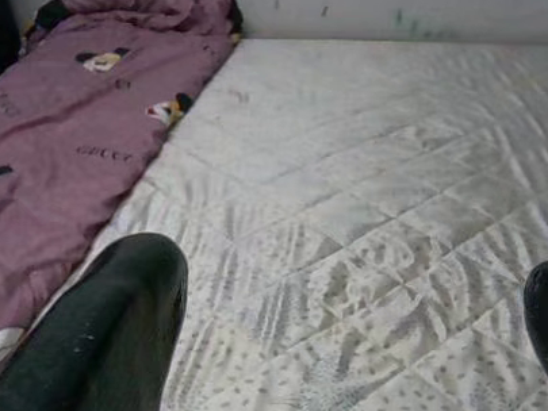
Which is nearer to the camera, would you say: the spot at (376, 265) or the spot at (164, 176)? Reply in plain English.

That would be the spot at (376, 265).

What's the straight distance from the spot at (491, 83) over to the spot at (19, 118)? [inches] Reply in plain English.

About 35.3 inches, straight-line.

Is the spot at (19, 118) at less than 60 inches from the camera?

yes

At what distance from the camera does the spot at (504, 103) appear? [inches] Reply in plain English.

The camera is 40.7 inches from the spot at (504, 103).

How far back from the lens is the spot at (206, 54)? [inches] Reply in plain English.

48.1 inches, roughly.

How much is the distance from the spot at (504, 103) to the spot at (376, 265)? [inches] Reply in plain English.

I get 22.1 inches.

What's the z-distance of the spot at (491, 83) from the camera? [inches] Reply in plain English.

Approximately 44.1 inches.

